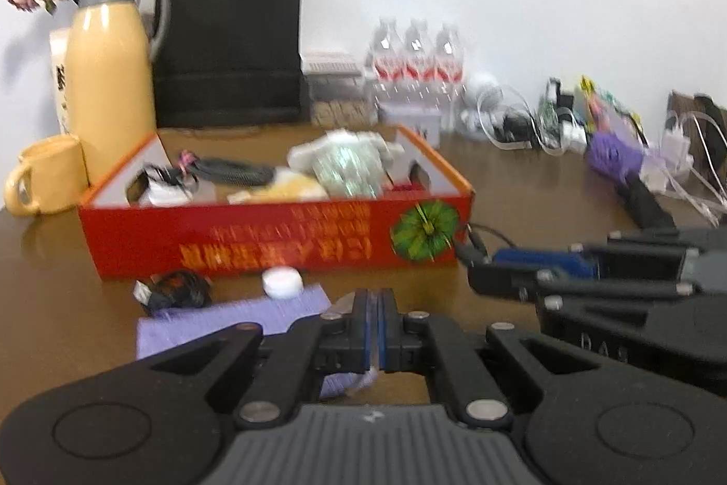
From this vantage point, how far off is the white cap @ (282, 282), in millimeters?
Maybe 282 millimeters.

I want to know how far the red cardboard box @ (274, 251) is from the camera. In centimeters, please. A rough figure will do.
Approximately 29 centimeters.

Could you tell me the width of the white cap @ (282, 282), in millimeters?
Around 31 millimeters, I'd say.

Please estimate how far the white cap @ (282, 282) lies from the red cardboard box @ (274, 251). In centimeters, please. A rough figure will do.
Estimated: 3 centimeters.

